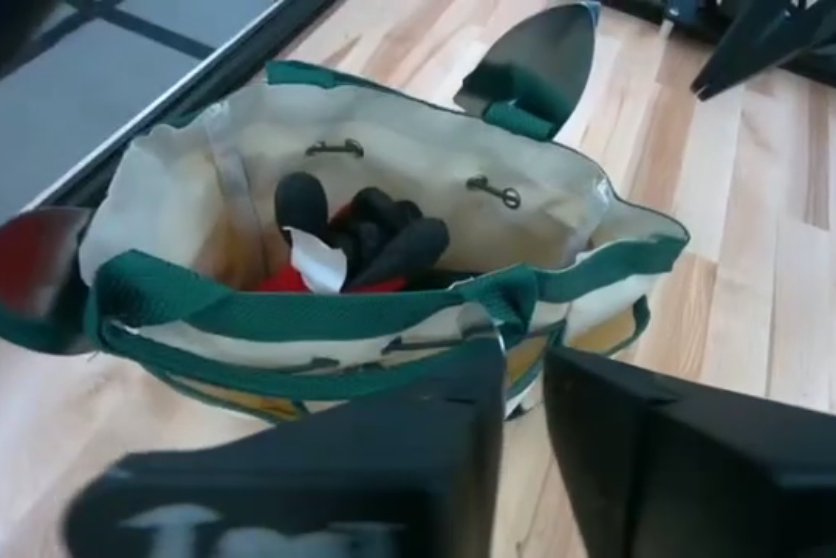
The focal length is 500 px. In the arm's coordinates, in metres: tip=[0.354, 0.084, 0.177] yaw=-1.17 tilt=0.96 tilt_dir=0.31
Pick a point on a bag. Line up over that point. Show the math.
Bag: pixel (267, 354)
Where the gripper would land: (457, 519)
Offset right in the picture ≈ -0.070 m
Offset up in the picture ≈ 0.024 m
Picture right, in the arm's axes = (cos(yaw), sin(yaw)) = (cos(-1.17), sin(-1.17)) = (0.390, -0.921)
Picture up, in the arm's axes = (-sin(yaw), cos(yaw)) = (0.921, 0.390)
Move = offset right × picture right + offset up × picture up = -0.070 × (0.390, -0.921) + 0.024 × (0.921, 0.390) = (-0.005, 0.074) m
Goal = tip + move = (0.354, 0.084) + (-0.005, 0.074) = (0.349, 0.158) m
Length of the move = √((-0.005)² + 0.074²) = 0.074 m
Lined up before the move (within 0.02 m)? 0.074 ≥ 0.02, so no
